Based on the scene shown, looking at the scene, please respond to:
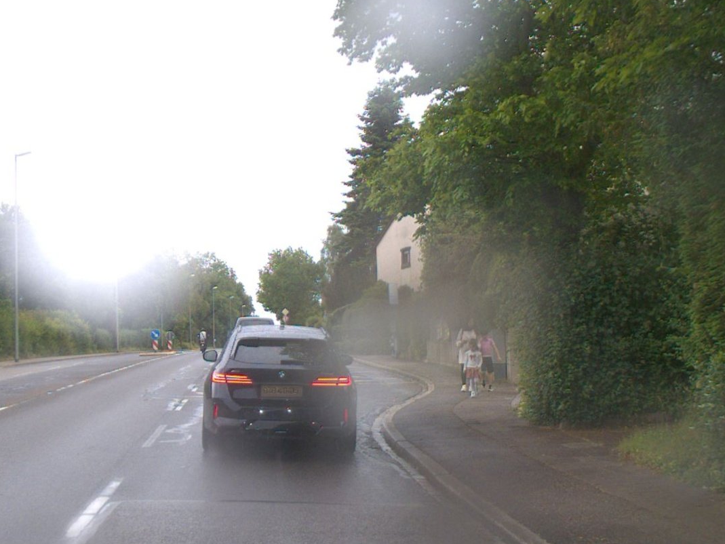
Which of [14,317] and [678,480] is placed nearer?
[678,480]

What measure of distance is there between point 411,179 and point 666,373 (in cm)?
429

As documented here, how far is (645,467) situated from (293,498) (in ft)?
11.7

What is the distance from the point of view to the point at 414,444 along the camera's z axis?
14059 millimetres

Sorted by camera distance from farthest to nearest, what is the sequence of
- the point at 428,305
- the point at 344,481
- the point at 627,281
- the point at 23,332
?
the point at 23,332, the point at 428,305, the point at 627,281, the point at 344,481

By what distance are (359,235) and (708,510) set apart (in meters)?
70.6

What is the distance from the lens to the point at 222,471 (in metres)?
11.9

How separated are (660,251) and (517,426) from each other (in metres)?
3.40

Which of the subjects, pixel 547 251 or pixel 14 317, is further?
pixel 14 317

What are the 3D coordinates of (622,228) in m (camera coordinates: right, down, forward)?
(3.82, -0.61, 16.54)

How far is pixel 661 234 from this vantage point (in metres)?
15.9

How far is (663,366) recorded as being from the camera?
14.9 meters

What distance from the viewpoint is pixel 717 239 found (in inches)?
375

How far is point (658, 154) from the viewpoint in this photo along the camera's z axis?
10.2 meters

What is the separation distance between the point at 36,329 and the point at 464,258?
41571mm

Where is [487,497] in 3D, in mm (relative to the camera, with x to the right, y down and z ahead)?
(1103, 1904, 9733)

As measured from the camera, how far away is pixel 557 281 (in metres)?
14.7

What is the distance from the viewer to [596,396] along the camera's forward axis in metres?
14.7

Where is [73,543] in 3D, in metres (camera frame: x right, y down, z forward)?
(-2.05, 1.83, 7.57)

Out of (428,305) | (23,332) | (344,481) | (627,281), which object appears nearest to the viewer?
(344,481)

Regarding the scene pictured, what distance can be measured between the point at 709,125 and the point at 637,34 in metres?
1.80

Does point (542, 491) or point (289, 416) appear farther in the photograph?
point (289, 416)

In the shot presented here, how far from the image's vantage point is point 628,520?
8.26 metres
